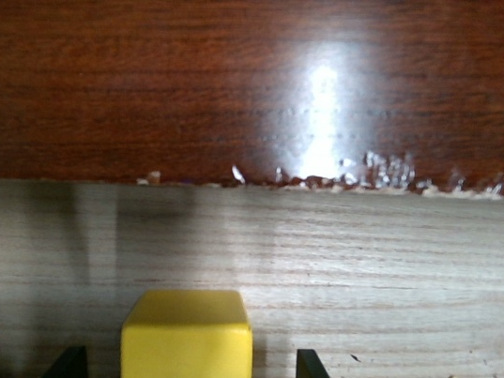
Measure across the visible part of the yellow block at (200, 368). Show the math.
Real size ≈ 4.8 cm
Edge pixels: (121, 368), (251, 368)
Size in the image = 251 - 121 = 130 px
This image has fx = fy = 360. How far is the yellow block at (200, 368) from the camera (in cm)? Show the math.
Distance = focal length * real size / size in the image = 360 * 4.8 / 130 = 13.3 cm
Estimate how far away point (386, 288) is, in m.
0.183
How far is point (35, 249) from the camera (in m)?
0.174
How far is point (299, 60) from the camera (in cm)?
8.9
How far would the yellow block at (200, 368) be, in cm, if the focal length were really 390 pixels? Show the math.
Distance = focal length * real size / size in the image = 390 * 4.8 / 130 = 14.4 cm
